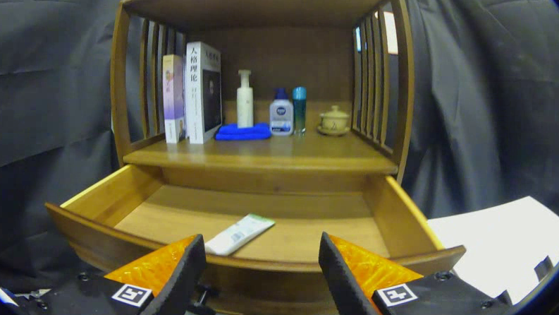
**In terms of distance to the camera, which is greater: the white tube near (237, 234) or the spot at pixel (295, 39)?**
The spot at pixel (295, 39).

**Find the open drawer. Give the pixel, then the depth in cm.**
(120, 195), 36 cm

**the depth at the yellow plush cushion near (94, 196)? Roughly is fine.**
I can't spot any yellow plush cushion.

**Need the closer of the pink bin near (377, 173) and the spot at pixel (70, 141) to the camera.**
I don't see a pink bin.

